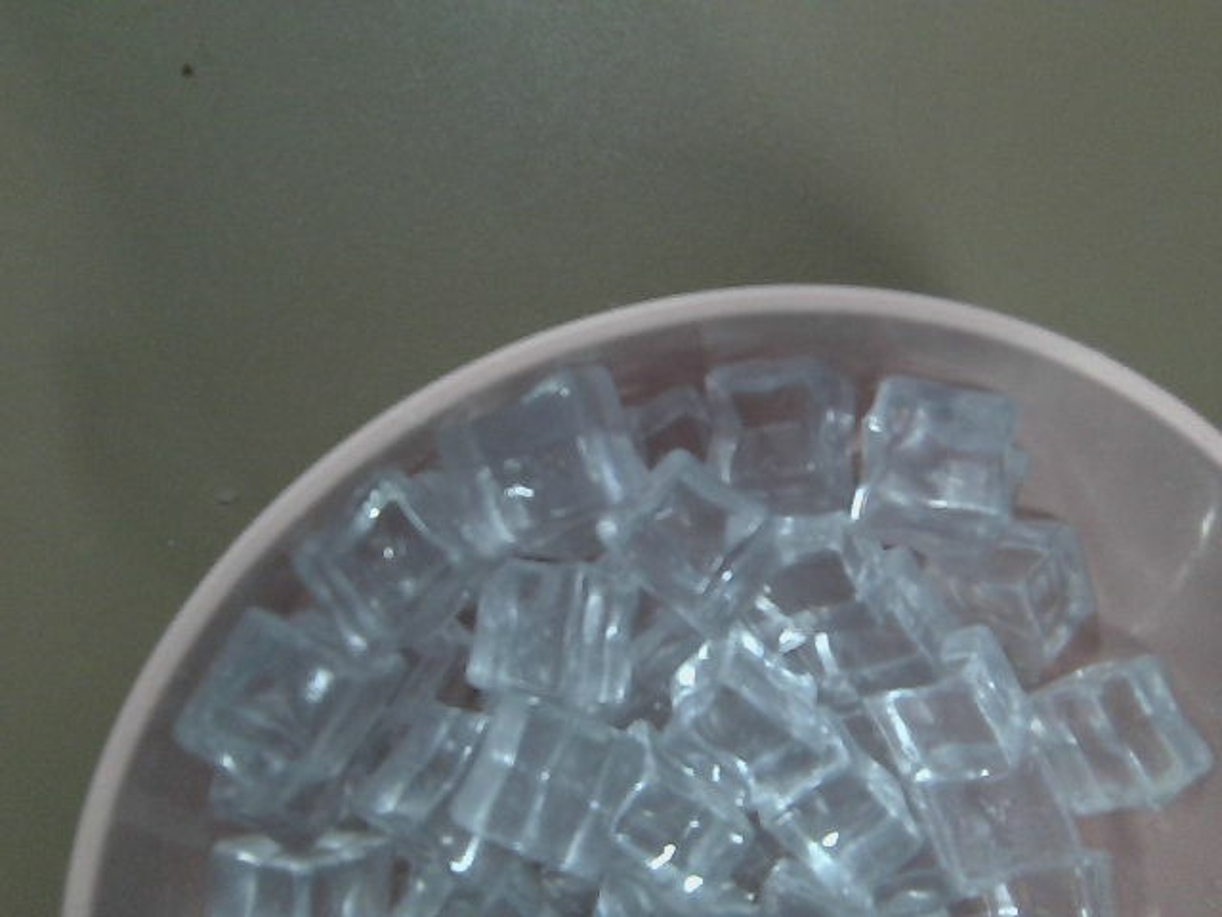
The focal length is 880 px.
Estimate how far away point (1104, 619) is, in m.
0.174
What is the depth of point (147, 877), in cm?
12.8
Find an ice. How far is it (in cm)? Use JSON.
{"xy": [1117, 740], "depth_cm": 17.0}
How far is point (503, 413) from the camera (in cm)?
12.3
